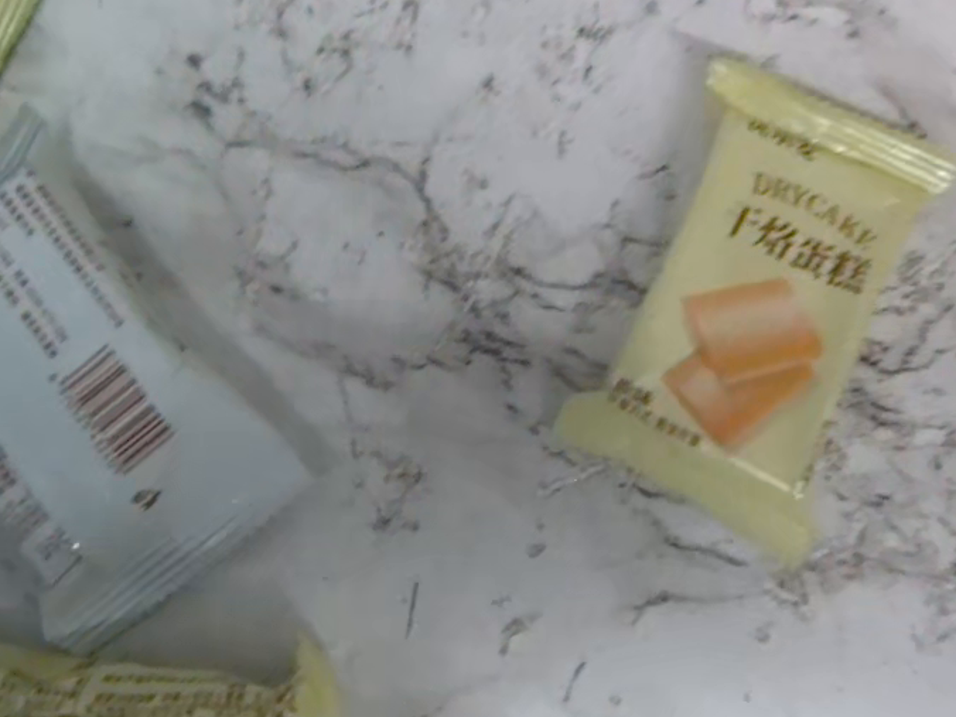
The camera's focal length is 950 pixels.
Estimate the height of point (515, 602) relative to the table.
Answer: 0 millimetres
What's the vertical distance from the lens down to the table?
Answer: 193 millimetres
